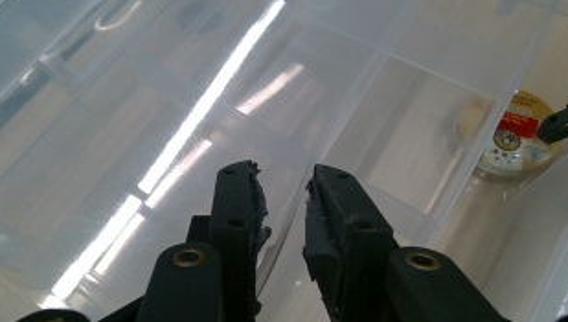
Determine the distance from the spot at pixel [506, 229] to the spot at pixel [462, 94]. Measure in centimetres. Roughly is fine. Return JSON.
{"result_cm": 11}
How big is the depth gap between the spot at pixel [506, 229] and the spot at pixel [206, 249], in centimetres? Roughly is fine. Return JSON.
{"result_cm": 23}
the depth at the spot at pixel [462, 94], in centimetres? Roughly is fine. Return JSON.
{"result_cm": 33}
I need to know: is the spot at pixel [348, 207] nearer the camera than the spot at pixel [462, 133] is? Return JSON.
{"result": true}
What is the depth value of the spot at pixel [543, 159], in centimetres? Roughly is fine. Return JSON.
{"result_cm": 29}
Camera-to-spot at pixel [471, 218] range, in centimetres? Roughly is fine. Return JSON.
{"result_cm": 30}
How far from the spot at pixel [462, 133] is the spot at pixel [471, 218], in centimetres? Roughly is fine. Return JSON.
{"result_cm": 6}
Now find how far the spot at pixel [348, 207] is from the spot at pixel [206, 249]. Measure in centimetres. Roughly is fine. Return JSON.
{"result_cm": 3}
